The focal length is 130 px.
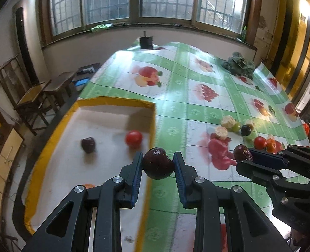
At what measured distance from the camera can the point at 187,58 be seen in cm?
47.1

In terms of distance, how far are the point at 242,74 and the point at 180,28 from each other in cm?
90.9

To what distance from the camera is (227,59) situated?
114.9 centimetres

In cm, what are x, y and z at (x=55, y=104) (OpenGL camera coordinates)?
(-112.6, 23.8, -112.9)

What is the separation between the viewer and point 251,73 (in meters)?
0.48

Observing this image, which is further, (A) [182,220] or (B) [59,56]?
(B) [59,56]

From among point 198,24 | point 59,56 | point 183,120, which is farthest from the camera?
point 59,56

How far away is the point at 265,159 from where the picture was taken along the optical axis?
10.5 centimetres

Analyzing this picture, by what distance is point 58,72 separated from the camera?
4.422 feet

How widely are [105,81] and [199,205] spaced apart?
1.201 feet

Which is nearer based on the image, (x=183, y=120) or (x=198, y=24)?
(x=183, y=120)

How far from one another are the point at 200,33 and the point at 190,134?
127.5 cm

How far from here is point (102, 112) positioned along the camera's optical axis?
27.9 centimetres

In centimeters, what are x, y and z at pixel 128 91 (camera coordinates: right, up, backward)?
(-7.1, 9.2, -32.9)

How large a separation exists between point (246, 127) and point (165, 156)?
0.817ft

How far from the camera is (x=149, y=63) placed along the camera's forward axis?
0.39m

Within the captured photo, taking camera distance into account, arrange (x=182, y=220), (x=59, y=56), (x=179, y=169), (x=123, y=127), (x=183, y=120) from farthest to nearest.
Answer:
(x=59, y=56) → (x=183, y=120) → (x=123, y=127) → (x=182, y=220) → (x=179, y=169)

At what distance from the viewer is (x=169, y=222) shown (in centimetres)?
15.0

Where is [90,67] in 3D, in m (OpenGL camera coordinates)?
(-0.658, 0.583, -1.093)

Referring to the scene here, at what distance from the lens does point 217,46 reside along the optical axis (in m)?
1.07

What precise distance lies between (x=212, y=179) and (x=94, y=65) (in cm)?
143.2

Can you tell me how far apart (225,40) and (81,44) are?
1.63 metres

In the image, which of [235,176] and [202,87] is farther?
[202,87]
